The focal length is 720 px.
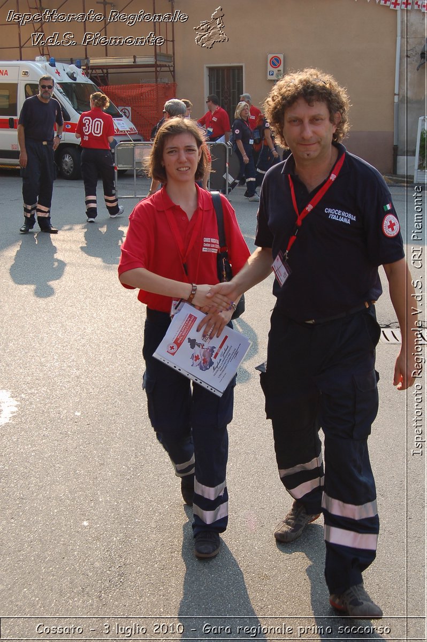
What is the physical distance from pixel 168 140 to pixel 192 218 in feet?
1.19

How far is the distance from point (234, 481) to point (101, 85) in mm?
19913

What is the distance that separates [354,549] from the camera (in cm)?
285

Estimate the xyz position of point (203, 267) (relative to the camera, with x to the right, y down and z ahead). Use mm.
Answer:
(-45, -244, 3254)

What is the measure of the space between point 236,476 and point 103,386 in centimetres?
163

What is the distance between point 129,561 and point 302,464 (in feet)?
2.95

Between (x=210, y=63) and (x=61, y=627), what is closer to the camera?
(x=61, y=627)

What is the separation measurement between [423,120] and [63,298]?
1251 centimetres

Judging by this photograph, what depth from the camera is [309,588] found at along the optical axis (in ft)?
10.0

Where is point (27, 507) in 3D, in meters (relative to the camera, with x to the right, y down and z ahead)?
(-0.95, 0.95, 3.66)

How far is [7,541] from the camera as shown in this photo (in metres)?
3.38

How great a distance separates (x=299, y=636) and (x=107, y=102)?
10.1 metres

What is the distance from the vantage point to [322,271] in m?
2.87

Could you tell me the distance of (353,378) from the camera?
2.85 meters

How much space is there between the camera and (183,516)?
3.61 meters

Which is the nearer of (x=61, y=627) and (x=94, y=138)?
(x=61, y=627)

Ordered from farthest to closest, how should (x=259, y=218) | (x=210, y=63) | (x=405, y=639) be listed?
(x=210, y=63) → (x=259, y=218) → (x=405, y=639)

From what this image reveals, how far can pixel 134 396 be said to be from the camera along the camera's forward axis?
200 inches

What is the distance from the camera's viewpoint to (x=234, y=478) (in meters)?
3.97

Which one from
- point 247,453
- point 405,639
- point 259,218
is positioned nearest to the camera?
point 405,639

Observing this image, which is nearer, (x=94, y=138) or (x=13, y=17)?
(x=94, y=138)

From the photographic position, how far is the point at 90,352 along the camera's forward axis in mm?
5945

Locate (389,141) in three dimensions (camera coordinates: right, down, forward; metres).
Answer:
(4.77, -4.87, 19.50)
